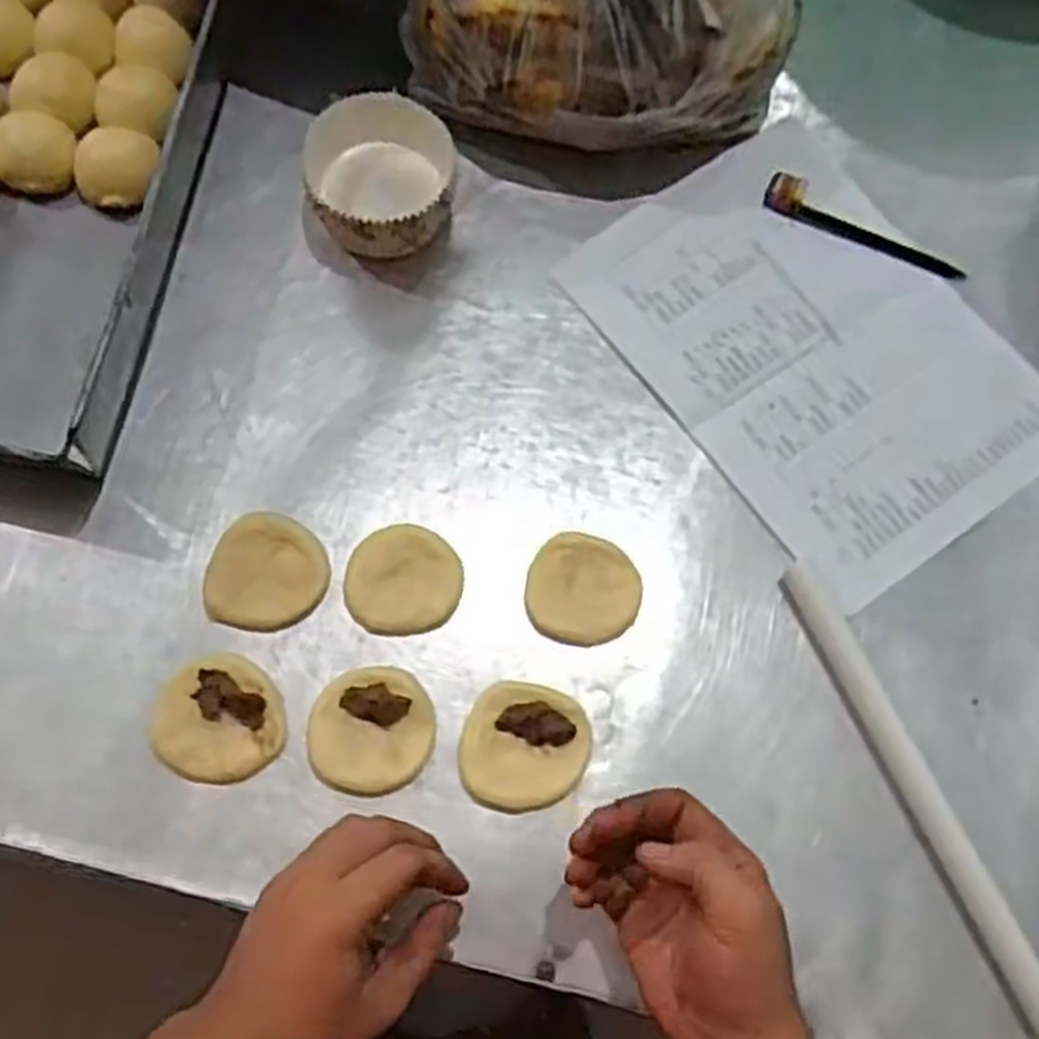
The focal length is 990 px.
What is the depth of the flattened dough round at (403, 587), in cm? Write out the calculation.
Endpoints: (343, 581), (464, 581)
Actual span ~ 7.1 cm
Apparent span = 464 - 343 = 121 px
Depth = focal length * actual span / apparent span = 990 * 7.1 / 121 = 58.1 cm
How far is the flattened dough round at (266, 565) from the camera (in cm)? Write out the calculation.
Endpoints: (204, 571), (331, 571)
Actual span ~ 7.5 cm
Apparent span = 331 - 204 = 127 px
Depth = focal length * actual span / apparent span = 990 * 7.5 / 127 = 58.5 cm
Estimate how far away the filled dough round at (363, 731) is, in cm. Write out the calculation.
Endpoints: (306, 731), (436, 731)
Actual span ~ 7.4 cm
Apparent span = 436 - 306 = 130 px
Depth = focal length * actual span / apparent span = 990 * 7.4 / 130 = 56.4 cm
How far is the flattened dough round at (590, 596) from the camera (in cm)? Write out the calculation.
Endpoints: (523, 591), (643, 590)
Actual span ~ 7.1 cm
Apparent span = sqrt((643 - 523)**2 + (591 - 590)**2) = 120 px
Depth = focal length * actual span / apparent span = 990 * 7.1 / 120 = 58.6 cm
